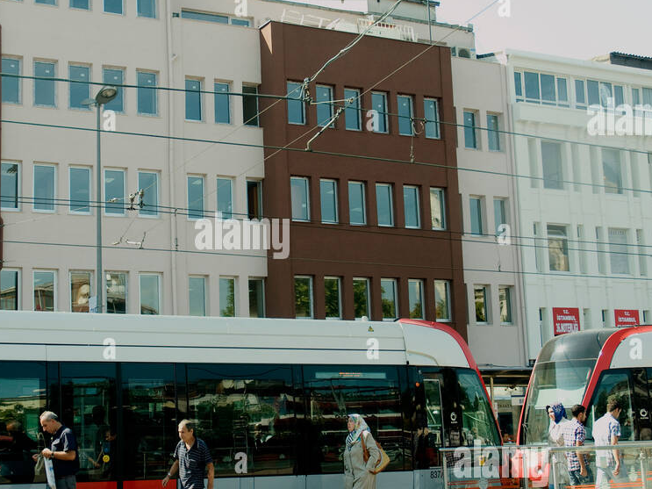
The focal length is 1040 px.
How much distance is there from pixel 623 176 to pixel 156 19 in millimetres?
20853

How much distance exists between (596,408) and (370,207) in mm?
18003

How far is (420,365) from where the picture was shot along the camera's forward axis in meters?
16.2

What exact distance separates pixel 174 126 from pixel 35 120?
4.58 metres

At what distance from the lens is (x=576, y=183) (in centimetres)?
4279

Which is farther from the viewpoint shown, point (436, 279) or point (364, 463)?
point (436, 279)

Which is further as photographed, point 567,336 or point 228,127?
point 228,127

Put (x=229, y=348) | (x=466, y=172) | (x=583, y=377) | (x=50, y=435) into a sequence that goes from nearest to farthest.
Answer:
1. (x=50, y=435)
2. (x=229, y=348)
3. (x=583, y=377)
4. (x=466, y=172)

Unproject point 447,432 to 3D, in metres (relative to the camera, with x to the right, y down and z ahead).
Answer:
(1.88, 2.90, 16.18)

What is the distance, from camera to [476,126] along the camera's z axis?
3888 cm

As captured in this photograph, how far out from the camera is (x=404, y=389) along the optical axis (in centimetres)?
1590

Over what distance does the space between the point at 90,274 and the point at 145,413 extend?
61.7ft

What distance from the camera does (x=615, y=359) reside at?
1993 centimetres

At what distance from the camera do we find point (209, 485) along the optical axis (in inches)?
505

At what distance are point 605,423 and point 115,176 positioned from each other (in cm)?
2148

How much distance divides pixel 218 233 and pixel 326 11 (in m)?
12.6

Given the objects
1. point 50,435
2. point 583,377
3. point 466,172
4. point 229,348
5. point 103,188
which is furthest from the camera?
point 466,172

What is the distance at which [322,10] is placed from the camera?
42.2 meters

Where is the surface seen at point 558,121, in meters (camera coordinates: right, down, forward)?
(9.27, -4.90, 42.74)

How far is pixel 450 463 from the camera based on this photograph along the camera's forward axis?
15890mm

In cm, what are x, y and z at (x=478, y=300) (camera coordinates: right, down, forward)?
(572, 212, 3973)

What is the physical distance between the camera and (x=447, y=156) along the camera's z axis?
39199 mm

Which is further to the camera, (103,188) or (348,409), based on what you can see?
(103,188)
